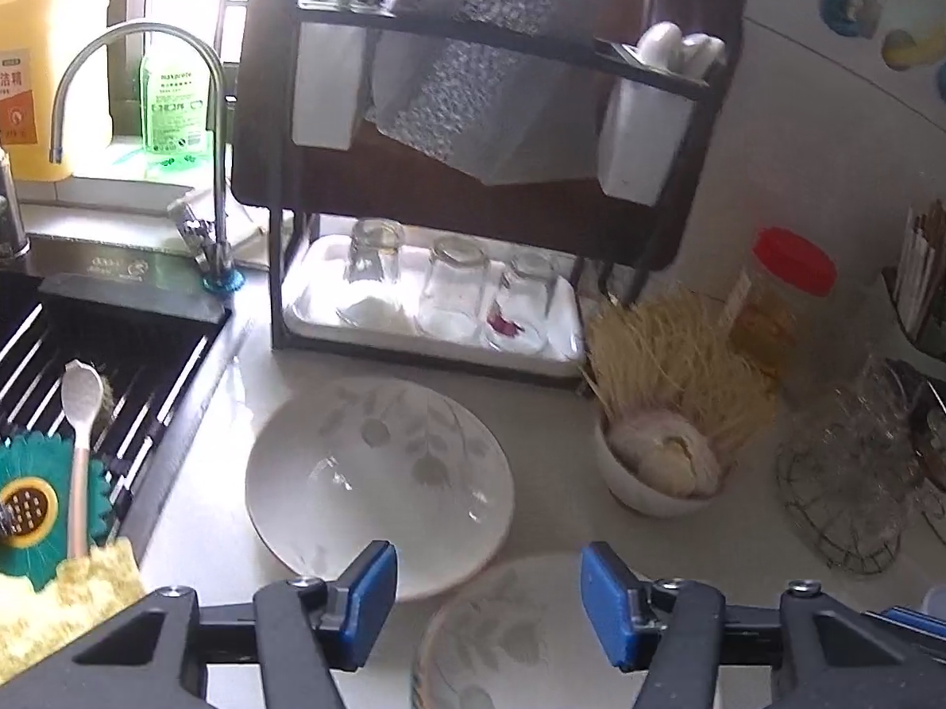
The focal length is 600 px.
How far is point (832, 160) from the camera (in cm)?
49.2
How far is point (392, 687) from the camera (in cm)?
32.6
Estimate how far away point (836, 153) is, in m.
0.485
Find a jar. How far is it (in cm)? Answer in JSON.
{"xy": [780, 289], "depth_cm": 51.9}
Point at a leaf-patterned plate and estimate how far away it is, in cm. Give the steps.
Pixel: (357, 460)
Edges: (252, 450), (510, 519)
Size in pixels = √((510 - 252)² + (519 - 450)²) = 267 px
True size ≈ 18.1 cm
Depth = focal length · true size / size in pixels = 600 · 18.1 / 267 = 40.7 cm
